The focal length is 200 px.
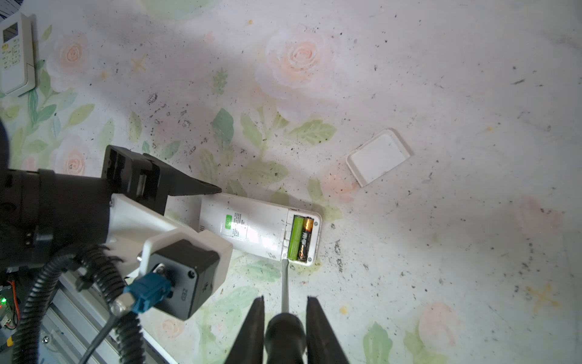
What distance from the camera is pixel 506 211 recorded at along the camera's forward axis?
7.50 inches

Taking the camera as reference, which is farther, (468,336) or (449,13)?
(449,13)

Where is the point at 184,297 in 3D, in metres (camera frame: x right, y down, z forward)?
(-0.053, 0.052, 0.108)

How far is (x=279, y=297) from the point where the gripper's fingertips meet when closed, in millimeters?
145

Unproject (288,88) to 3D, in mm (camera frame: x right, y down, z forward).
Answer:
(3, -118, 246)

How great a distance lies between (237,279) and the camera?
23.8 centimetres

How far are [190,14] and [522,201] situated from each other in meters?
0.44

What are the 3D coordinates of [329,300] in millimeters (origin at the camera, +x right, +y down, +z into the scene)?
(46, 106, 215)

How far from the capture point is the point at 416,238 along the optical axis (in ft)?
0.67

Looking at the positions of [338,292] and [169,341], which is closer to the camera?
[338,292]

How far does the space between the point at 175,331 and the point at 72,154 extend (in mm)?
293

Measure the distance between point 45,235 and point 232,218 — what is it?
135 mm

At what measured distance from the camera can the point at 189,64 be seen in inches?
11.00

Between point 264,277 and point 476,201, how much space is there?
0.23 metres

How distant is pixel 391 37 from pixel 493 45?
9.7 centimetres

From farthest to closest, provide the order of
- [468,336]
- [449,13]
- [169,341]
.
[169,341] > [449,13] > [468,336]

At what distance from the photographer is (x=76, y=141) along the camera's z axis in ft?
1.02

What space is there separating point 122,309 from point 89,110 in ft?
1.18

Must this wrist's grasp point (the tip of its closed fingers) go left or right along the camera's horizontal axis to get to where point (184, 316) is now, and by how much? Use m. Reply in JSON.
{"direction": "left", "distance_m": 0.053}

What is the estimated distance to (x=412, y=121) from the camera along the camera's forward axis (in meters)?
0.21

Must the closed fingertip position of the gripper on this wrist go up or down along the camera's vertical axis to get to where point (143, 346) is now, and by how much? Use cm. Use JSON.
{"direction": "down", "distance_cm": 1.9}

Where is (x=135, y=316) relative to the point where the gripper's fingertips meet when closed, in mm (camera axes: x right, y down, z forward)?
(-72, 6, 5)

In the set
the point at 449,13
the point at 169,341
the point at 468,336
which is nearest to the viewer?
the point at 468,336

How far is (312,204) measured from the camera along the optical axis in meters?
0.23

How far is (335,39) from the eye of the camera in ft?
0.79

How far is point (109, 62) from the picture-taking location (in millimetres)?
311

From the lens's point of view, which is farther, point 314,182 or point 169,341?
point 169,341
